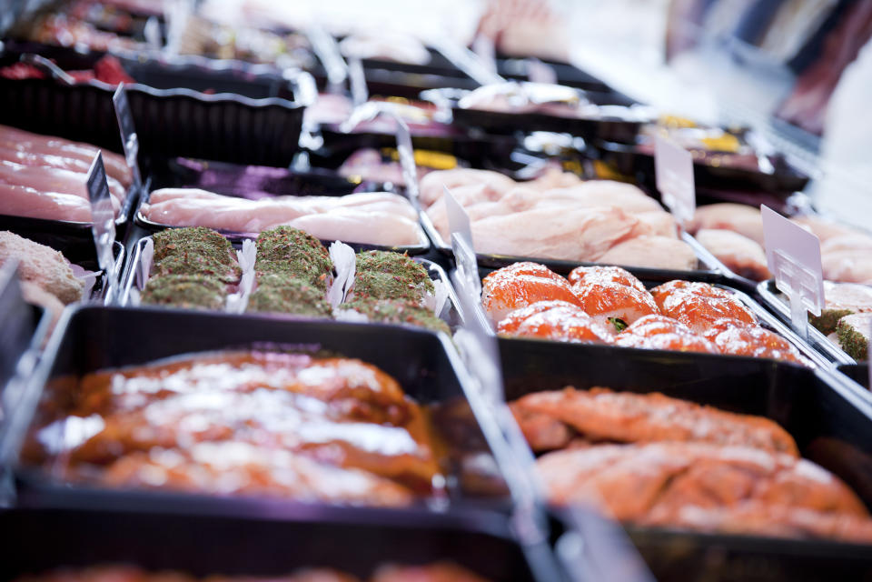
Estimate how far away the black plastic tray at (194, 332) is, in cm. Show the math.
Edge pixels: (6, 434), (497, 431)
Real span ≈ 28.4 cm
Span in pixels = sqrt((497 - 6)^2 + (434 - 431)^2) = 491 px
Focal length ≈ 1430 px
Depth = focal length * real span / span in pixels = 1430 * 28.4 / 491 = 82.7 cm
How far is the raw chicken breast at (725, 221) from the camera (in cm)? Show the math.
Edge pixels: (688, 224), (763, 238)
Real span ≈ 6.8 cm
Span in pixels = sqrt((763 - 688)^2 + (238 - 224)^2) = 76 px
Depth = focal length * real span / span in pixels = 1430 * 6.8 / 76 = 127.9 cm
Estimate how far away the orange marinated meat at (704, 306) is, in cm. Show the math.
Edge pixels: (651, 289), (755, 326)
Real span ≈ 7.8 cm
Span in pixels = sqrt((755 - 651)^2 + (326 - 289)^2) = 110 px
Depth = focal length * real span / span in pixels = 1430 * 7.8 / 110 = 101.4 cm
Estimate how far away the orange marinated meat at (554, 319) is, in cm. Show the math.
Edge pixels: (497, 325), (612, 335)
Real span ≈ 7.5 cm
Span in pixels = sqrt((612 - 497)^2 + (335 - 325)^2) = 115 px
Depth = focal length * real span / span in pixels = 1430 * 7.5 / 115 = 93.3 cm
